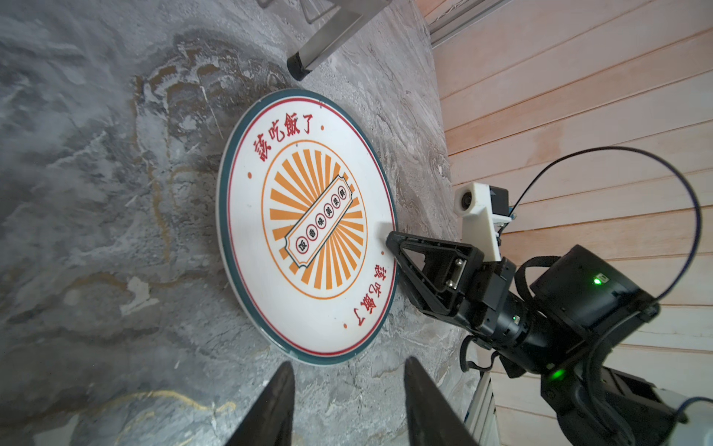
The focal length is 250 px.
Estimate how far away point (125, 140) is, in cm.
10.6
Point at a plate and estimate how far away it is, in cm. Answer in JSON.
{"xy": [305, 216], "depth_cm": 18.0}
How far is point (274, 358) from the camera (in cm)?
14.8
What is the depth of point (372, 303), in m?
0.22
